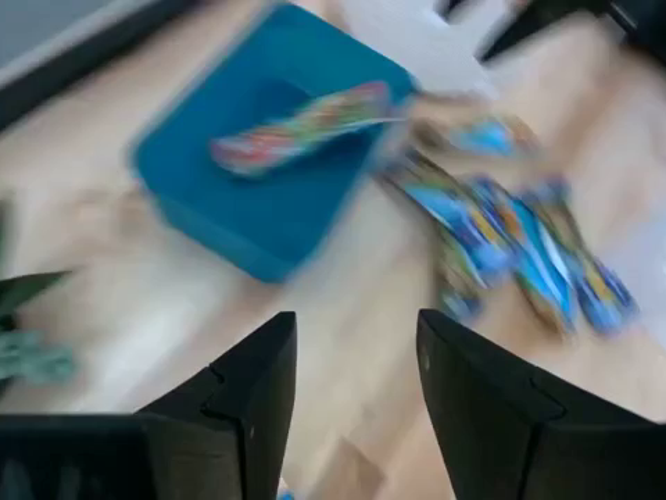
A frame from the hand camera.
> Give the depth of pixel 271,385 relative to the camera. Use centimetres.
7 centimetres.
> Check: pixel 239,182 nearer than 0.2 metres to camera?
Nope.
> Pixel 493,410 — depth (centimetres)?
7 centimetres.
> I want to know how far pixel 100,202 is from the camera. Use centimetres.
31 centimetres.
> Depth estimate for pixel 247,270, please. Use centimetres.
31 centimetres.
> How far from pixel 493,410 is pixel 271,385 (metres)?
0.04 metres.
